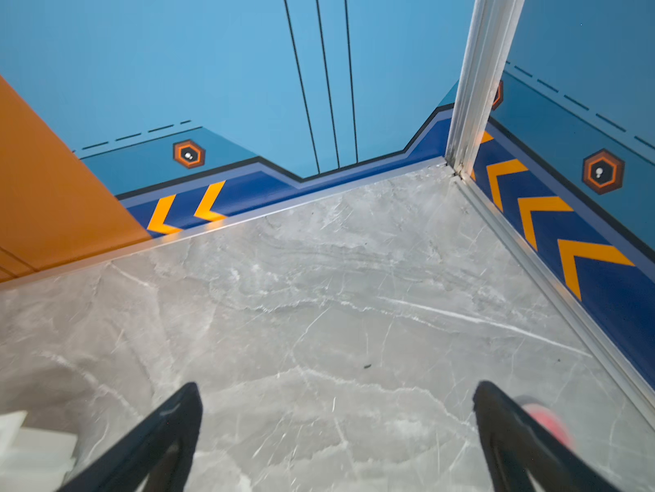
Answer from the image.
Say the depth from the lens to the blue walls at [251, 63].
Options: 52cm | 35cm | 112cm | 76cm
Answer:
35cm
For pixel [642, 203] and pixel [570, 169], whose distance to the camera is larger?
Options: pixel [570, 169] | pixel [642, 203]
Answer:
pixel [570, 169]
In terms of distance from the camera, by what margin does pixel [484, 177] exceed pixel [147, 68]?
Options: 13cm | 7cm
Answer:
13cm
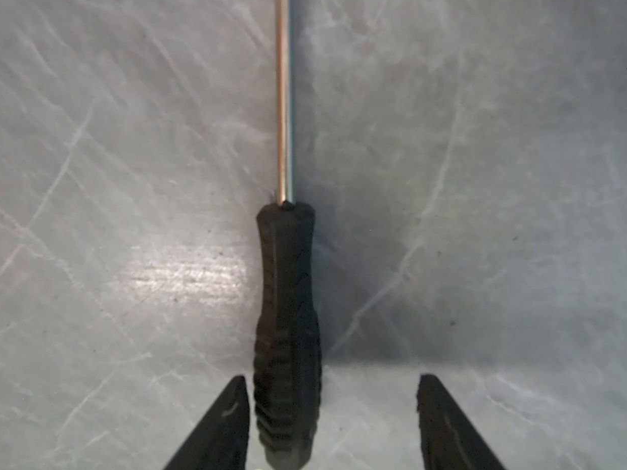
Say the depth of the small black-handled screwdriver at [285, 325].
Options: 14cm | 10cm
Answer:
10cm
